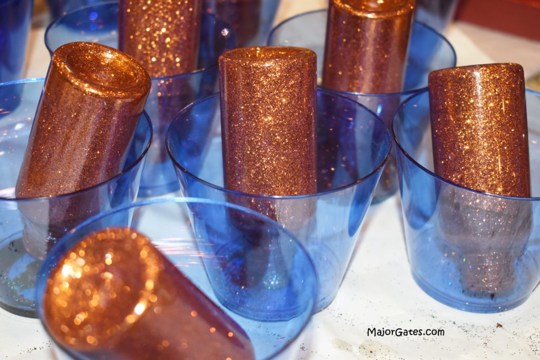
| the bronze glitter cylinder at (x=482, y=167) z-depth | 425 millimeters |
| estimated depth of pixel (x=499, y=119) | 423 millimeters |
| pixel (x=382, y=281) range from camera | 440 millimeters |
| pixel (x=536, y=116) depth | 460 millimeters |
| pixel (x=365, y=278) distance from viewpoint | 441 millimeters |
